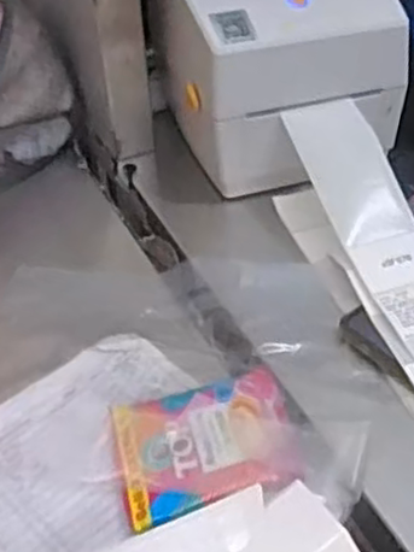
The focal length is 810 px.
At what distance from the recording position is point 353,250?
22.47 inches

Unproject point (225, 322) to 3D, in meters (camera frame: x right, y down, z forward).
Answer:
(0.014, 0.032, 0.589)

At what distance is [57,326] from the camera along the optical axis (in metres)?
0.607

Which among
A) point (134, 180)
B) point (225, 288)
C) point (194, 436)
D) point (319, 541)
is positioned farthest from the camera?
point (134, 180)

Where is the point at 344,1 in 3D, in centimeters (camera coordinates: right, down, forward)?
(10.9, -21.9, 61.4)

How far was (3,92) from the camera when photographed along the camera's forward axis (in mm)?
713

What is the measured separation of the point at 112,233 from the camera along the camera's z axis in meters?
0.811

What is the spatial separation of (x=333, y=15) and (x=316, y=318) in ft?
0.778

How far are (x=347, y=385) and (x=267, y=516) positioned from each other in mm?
109

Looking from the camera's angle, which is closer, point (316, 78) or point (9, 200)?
point (316, 78)

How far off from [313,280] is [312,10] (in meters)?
0.212

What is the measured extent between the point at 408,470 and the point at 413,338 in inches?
3.49

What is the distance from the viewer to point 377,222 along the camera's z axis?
58.8cm

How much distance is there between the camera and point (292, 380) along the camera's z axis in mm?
530

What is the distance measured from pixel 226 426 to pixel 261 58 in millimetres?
269

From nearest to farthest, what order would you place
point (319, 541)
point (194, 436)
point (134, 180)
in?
1. point (319, 541)
2. point (194, 436)
3. point (134, 180)

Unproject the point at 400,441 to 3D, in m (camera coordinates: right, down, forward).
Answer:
(0.114, 0.096, 0.481)

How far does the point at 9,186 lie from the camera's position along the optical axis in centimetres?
76.4

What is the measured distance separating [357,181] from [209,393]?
0.649 feet

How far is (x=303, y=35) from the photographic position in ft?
1.945

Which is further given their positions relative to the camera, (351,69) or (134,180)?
(134,180)

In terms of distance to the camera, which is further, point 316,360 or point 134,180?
point 134,180

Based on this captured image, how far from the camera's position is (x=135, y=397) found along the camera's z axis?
543 mm
